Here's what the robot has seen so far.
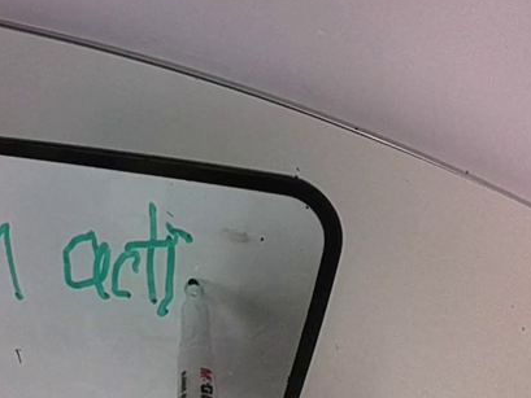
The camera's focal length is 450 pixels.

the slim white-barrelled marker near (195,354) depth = 10.4 centimetres
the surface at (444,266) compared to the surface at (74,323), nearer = the surface at (74,323)
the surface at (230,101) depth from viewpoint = 50.9 centimetres
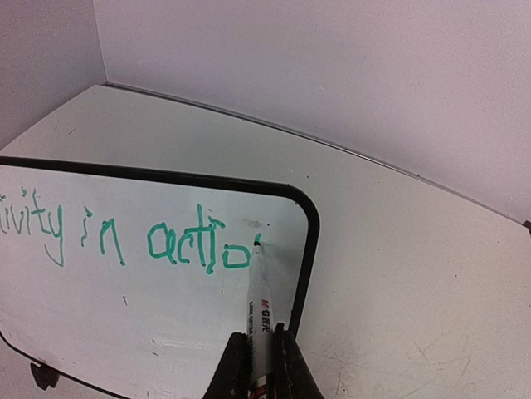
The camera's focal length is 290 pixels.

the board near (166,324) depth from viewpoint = 15.5 centimetres
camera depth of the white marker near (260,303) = 9.9 centimetres
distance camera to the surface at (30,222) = 14.6 centimetres
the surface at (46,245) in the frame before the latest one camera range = 12.9 centimetres
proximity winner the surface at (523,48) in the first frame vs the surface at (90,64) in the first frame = the surface at (523,48) in the first frame
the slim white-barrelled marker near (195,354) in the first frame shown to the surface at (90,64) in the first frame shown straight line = 51.8 centimetres
